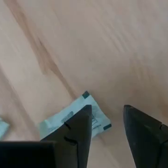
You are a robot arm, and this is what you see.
Q1. What's the lateral misalignment of the sachet seen at (63, 116) relative to the jaws?
A1. 34 mm left

Q2. Estimate depth: the sachet seen at (63, 116).
A2. 122 mm

Q3. Up or down in my own frame, to aim at the sachet seen at (63, 116)?
A3. down

